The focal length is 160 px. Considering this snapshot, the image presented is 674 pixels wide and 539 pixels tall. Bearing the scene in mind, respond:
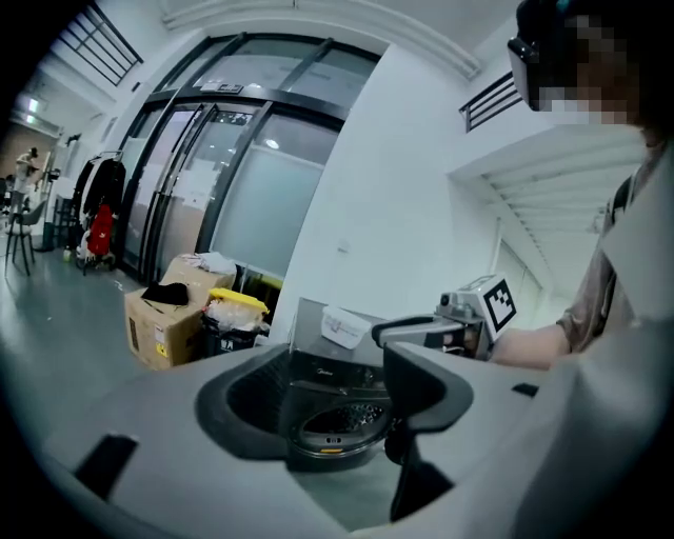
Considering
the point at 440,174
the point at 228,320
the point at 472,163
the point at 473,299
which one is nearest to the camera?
the point at 473,299

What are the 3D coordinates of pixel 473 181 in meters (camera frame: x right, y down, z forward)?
(1.505, -0.949, 1.316)

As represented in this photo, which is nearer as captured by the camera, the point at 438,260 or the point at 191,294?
the point at 191,294

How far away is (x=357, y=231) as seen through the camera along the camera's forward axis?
1.254 metres

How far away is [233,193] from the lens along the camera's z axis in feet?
4.459

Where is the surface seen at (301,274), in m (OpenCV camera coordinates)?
(-0.281, 0.059, 1.210)

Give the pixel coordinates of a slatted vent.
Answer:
[490, 97]

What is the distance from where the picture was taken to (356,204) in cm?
122.6

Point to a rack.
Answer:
(97, 216)

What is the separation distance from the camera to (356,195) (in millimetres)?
1216

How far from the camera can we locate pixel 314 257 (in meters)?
1.225

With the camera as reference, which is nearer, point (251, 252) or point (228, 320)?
point (228, 320)

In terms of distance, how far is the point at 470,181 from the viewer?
131.9 centimetres

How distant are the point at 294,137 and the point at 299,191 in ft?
2.144

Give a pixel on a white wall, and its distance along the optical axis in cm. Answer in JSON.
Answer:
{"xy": [400, 179], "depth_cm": 125.6}

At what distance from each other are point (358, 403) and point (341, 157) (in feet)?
5.089

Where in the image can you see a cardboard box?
(158, 322)

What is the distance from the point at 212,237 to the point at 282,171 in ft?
3.210

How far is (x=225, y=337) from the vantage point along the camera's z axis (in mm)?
821

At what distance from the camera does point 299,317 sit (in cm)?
60.8

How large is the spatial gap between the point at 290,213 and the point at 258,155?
75.0 centimetres
